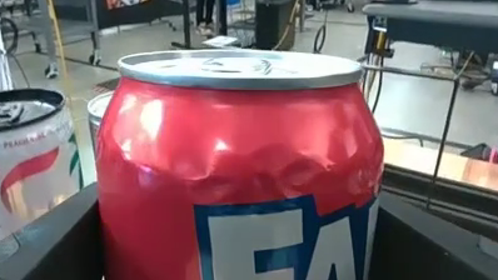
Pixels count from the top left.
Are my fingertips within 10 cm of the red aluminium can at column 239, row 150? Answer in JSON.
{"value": true}
